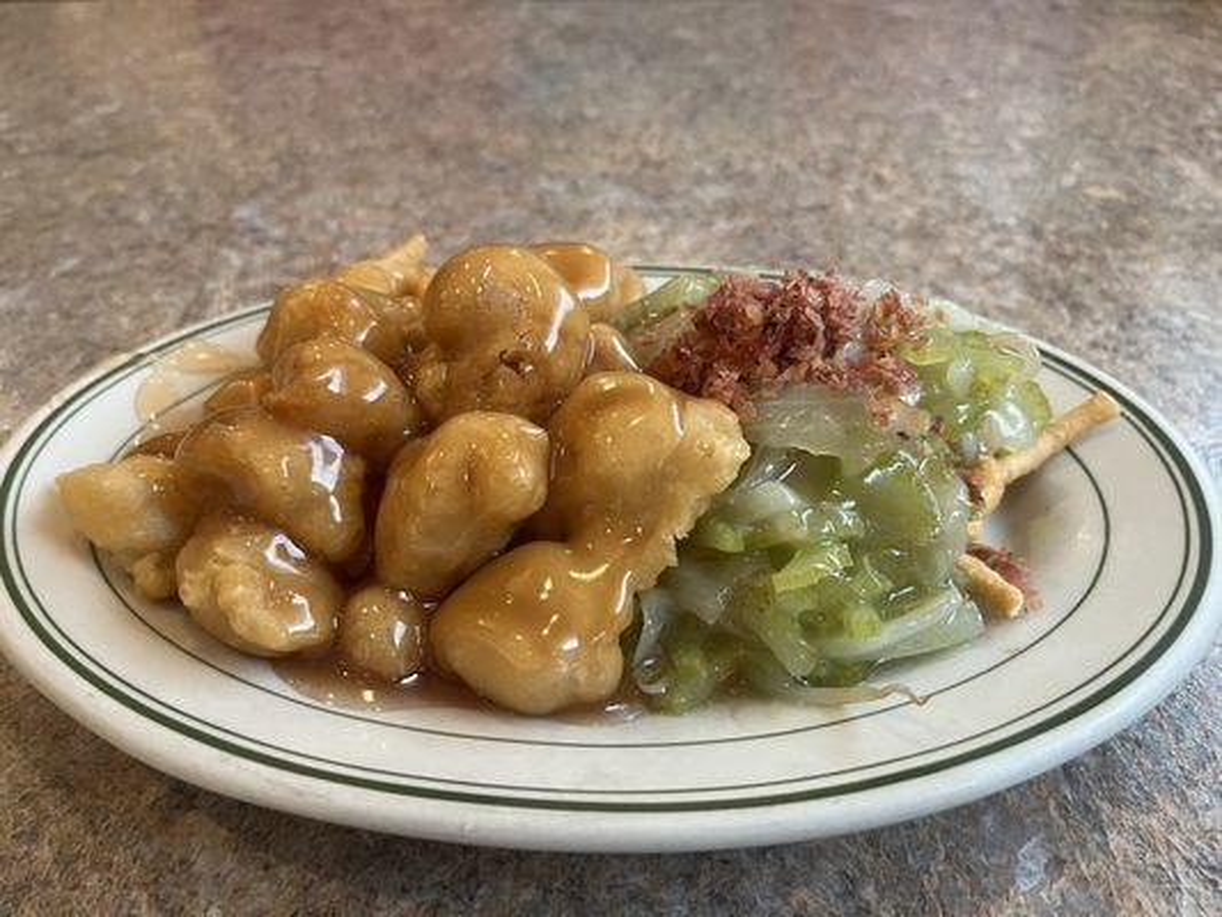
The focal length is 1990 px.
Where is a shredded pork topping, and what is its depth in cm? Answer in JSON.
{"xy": [792, 340], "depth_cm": 44.1}
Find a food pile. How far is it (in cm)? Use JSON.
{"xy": [590, 475], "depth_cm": 41.0}
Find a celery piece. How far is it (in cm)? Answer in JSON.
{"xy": [812, 567], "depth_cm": 42.1}
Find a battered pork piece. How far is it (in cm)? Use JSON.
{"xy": [592, 544], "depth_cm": 41.3}
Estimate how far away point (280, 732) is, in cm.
38.4
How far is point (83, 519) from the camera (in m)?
0.433
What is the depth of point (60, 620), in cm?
41.1
